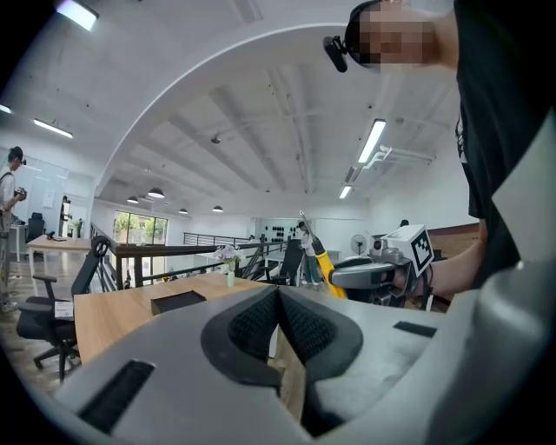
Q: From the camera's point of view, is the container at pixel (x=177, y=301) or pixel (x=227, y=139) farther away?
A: pixel (x=227, y=139)
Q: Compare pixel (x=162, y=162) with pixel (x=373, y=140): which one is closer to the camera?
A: pixel (x=373, y=140)
